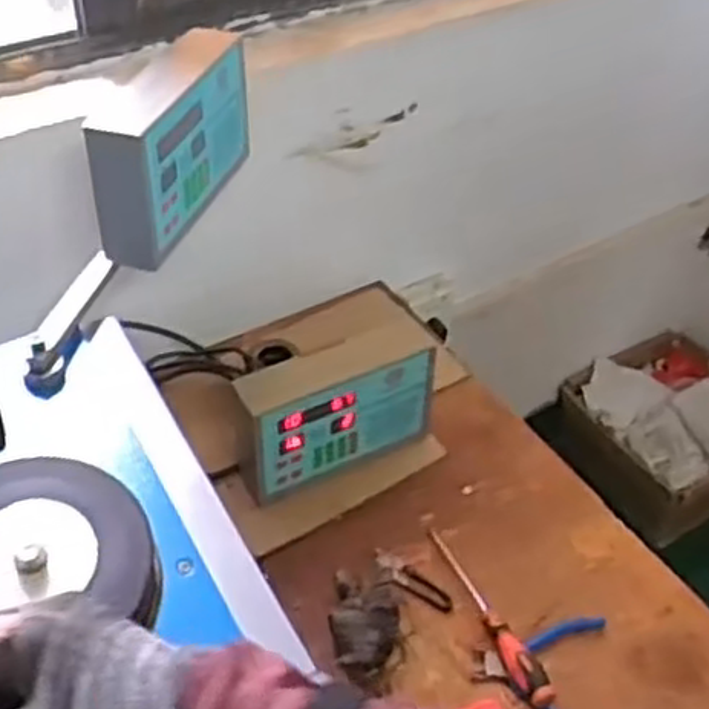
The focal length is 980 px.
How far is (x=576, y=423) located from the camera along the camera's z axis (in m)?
1.866

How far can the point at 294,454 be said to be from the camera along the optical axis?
3.527 feet

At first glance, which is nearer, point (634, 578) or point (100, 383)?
point (100, 383)

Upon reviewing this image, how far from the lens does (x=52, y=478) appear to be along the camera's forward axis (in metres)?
0.580

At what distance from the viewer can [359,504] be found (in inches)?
44.47

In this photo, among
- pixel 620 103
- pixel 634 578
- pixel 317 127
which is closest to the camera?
pixel 634 578

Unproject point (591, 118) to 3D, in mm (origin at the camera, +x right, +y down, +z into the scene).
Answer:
(422, -420, 1728)

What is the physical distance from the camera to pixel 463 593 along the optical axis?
1.034 meters

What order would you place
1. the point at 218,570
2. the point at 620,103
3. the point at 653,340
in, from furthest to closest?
the point at 653,340 > the point at 620,103 > the point at 218,570

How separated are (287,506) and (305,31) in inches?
21.49

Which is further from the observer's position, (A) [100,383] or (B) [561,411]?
(B) [561,411]

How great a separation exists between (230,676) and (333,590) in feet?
1.994

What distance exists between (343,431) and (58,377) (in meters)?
0.337

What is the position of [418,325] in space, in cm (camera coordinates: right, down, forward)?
(8.7, -4.1, 133.9)

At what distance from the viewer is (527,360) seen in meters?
1.994

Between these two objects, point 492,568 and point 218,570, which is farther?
point 492,568

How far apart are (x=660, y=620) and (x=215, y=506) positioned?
492 mm

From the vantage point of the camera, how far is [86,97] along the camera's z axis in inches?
37.79

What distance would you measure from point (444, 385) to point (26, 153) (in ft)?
1.939

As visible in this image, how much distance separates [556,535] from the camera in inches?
42.54

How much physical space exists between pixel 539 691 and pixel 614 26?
1.108 meters

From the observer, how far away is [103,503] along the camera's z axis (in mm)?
578

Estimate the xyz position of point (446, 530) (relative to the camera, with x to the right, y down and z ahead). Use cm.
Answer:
(10.0, 19.1, 110.5)
